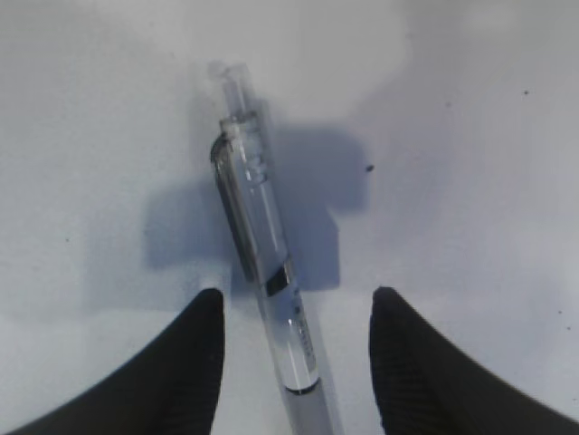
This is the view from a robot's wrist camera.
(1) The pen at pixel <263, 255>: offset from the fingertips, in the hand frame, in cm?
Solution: left 1.0, then up 1.4, then forward 1.1
